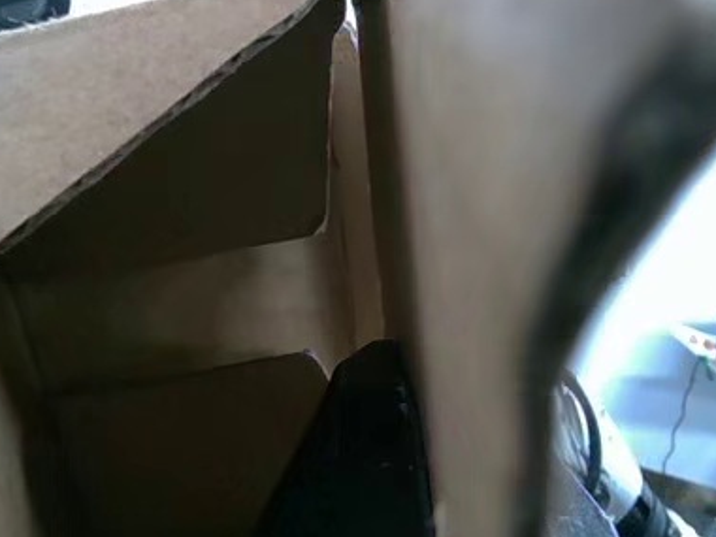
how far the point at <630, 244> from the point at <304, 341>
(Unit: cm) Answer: 10.3 centimetres
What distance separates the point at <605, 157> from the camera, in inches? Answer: 2.6 inches
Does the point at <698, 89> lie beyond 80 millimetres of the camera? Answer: no
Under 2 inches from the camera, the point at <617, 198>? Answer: no
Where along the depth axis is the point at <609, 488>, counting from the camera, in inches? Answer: 12.4 inches
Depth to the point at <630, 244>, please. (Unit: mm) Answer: 69 millimetres
